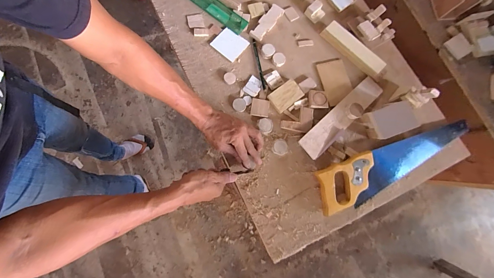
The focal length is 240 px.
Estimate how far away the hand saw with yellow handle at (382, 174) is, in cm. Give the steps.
Opposite edges: (319, 186), (468, 129)
Physical size ≈ 35.9 cm
Size in the image = √((468 - 319)² + (186 - 129)²) = 160 px
Depth = focal length · physical size / size in the image = 240 · 35.9 / 160 = 53.9 cm
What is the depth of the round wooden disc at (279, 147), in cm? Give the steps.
Opposite edges: (280, 138), (280, 155)
Physical size ≈ 4.0 cm
Size in the image = 155 - 138 = 17 px
Depth = focal length · physical size / size in the image = 240 · 4.0 / 17 = 56.5 cm
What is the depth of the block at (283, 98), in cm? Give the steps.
Opposite edges: (272, 105), (299, 86)
Physical size ≈ 7.9 cm
Size in the image = √((299 - 272)² + (105 - 86)²) = 33 px
Depth = focal length · physical size / size in the image = 240 · 7.9 / 33 = 57.5 cm
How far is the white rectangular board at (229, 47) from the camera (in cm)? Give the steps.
Opposite edges: (218, 34), (241, 53)
Physical size ≈ 7.7 cm
Size in the image = √((241 - 218)² + (53 - 34)²) = 30 px
Depth = focal length · physical size / size in the image = 240 · 7.7 / 30 = 61.6 cm
